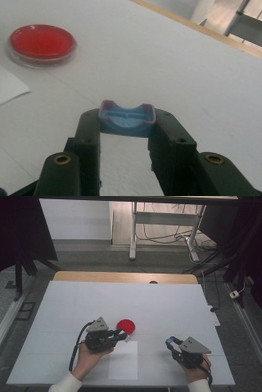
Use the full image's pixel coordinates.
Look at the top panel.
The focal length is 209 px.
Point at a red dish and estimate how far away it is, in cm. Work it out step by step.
Position in the image: (42, 43)
Endpoints: (11, 45), (74, 45)
Span in the image = 74 - 11 = 63 px
Actual span: about 7.1 cm
Depth = focal length * actual span / span in the image = 209 * 7.1 / 63 = 23.6 cm
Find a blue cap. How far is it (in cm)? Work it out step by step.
Position in the image: (126, 118)
Endpoints: (99, 116), (155, 121)
Span in the image = sqrt((155 - 99)^2 + (121 - 116)^2) = 56 px
Actual span: about 2.2 cm
Depth = focal length * actual span / span in the image = 209 * 2.2 / 56 = 8.2 cm
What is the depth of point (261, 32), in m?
1.366
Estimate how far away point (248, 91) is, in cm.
27.5
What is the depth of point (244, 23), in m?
1.384
